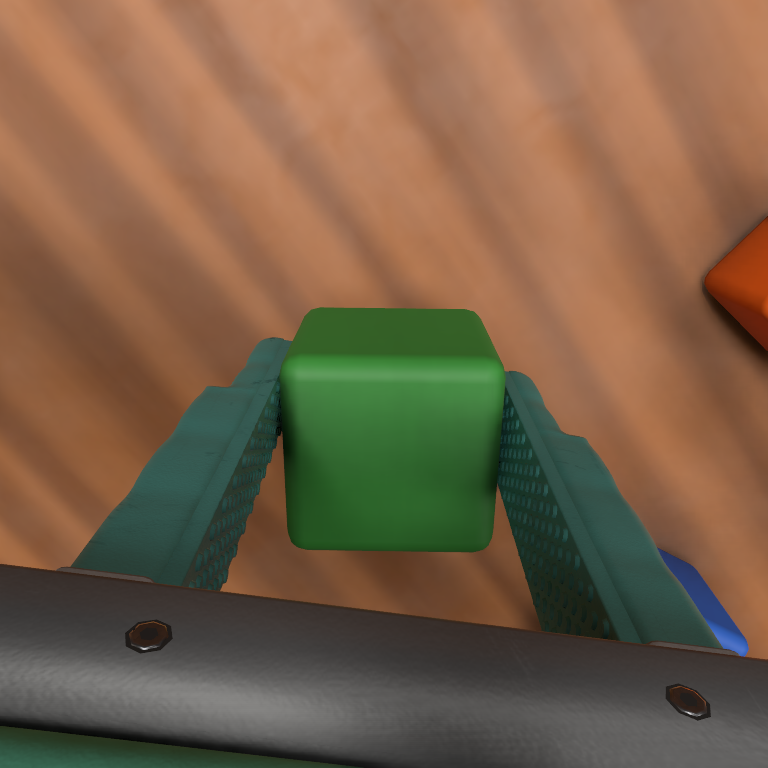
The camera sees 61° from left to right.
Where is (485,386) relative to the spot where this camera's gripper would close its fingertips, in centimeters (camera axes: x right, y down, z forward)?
(2.4, -0.1, -4.1)

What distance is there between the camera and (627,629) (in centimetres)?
9.8

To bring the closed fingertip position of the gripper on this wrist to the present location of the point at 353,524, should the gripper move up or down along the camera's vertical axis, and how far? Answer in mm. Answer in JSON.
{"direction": "down", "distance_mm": 37}

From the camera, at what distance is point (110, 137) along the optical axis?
260 millimetres

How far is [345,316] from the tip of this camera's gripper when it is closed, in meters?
0.028

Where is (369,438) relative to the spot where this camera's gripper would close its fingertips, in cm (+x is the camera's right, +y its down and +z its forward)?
(-0.6, 1.3, -3.6)

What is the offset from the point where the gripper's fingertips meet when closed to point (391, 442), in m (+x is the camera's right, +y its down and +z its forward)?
(0.000, 0.014, -0.035)

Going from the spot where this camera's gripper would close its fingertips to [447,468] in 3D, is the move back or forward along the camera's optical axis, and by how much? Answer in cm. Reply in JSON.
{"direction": "back", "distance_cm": 3.3}

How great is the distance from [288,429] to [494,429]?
2.15 inches

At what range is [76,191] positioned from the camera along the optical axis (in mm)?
268

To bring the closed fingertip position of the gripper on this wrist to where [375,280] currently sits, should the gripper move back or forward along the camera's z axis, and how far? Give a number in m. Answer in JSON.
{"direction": "forward", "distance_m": 0.072}

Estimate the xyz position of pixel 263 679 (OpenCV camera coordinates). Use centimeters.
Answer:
(-1.2, 3.0, 6.6)

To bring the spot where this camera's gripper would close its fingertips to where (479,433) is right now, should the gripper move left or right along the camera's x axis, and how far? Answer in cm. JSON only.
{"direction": "right", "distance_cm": 2.3}

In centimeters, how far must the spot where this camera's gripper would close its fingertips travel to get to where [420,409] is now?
4.0

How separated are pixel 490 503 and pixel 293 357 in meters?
0.068

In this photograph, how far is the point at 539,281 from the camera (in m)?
0.280

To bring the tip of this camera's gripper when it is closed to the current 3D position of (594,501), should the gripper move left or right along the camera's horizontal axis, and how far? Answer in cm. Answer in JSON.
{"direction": "right", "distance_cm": 4.0}

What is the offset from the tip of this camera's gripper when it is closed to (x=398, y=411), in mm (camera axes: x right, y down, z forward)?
(1, 5, -39)

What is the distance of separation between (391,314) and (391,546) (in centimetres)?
7.2

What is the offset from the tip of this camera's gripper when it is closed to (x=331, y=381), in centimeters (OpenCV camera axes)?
(-1.6, -0.3, -4.1)
